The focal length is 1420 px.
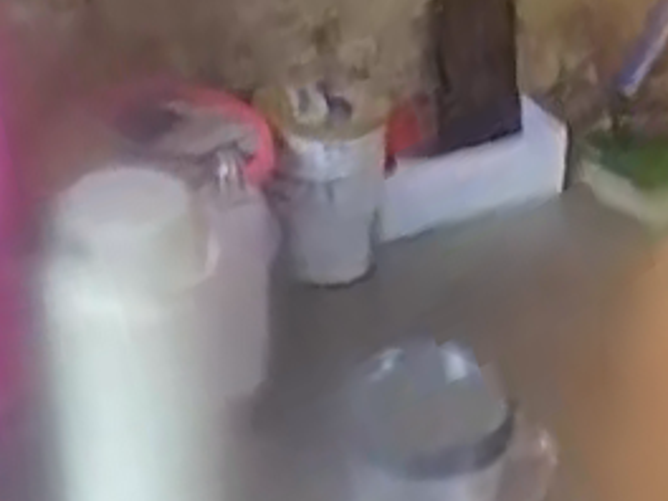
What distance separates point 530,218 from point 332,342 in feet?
0.735

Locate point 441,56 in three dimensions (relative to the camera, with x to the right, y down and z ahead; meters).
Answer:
(0.090, -0.162, 1.187)

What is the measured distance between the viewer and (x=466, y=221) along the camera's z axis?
1119mm

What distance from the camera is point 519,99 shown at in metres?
1.213

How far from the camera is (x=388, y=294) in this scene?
40.99 inches

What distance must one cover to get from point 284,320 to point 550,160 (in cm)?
29.2

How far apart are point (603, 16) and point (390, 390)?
0.571m

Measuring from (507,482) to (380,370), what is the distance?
0.096 m

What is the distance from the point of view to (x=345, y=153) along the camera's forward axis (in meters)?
1.007

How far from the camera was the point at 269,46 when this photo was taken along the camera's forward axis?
42.97 inches

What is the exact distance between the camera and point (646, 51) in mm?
1278

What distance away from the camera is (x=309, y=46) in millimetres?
1117

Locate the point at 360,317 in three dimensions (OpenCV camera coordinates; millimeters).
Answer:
(19, 49, 1032)

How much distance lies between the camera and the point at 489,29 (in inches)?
47.09

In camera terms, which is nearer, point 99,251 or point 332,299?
point 99,251

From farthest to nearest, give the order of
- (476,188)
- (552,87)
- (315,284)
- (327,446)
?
(552,87), (476,188), (315,284), (327,446)

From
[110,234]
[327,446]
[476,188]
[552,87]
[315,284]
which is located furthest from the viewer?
[552,87]

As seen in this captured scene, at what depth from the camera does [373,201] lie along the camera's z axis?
3.431 ft

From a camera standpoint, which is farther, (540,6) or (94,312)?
(540,6)

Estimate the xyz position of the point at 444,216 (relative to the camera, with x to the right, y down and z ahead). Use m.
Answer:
(0.086, -0.027, 1.102)

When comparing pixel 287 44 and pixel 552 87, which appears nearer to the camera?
pixel 287 44

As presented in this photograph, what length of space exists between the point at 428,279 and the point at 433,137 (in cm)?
17.8

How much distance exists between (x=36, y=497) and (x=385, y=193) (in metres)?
0.390
